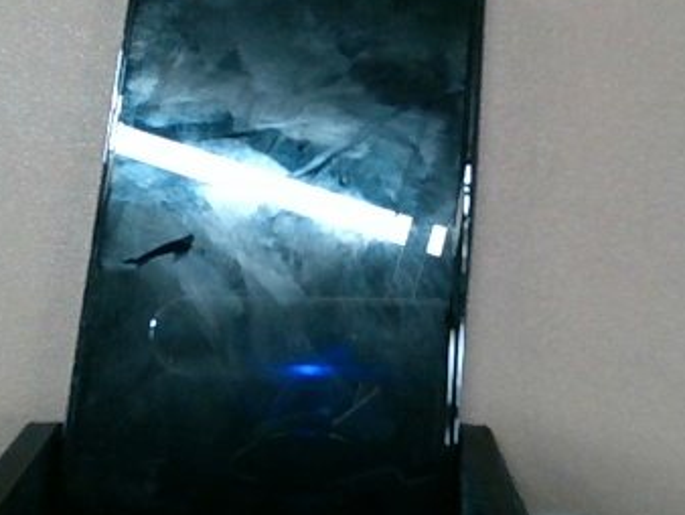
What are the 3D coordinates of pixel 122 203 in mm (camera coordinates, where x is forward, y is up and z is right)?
(148, 10, -42)

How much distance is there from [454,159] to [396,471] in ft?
0.190

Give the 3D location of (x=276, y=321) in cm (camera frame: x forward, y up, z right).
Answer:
(14.7, -1.2, -1.2)

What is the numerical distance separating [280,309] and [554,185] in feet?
0.206

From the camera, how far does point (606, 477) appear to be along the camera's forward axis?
0.526 ft

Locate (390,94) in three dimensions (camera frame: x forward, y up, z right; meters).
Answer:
(0.150, 0.032, 0.009)

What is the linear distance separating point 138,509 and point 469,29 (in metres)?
0.109

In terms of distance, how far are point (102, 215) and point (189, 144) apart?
0.021m

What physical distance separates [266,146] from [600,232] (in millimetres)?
71

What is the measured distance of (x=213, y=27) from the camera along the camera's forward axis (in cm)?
15.1

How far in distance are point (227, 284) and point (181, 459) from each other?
0.032 m

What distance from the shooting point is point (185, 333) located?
146mm

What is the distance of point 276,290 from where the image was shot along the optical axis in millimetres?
147

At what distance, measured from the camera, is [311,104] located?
150mm

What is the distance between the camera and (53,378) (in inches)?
6.20

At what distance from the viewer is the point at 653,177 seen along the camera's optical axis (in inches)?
6.48

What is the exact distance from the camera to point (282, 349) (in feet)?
0.481

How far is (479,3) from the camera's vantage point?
0.152m
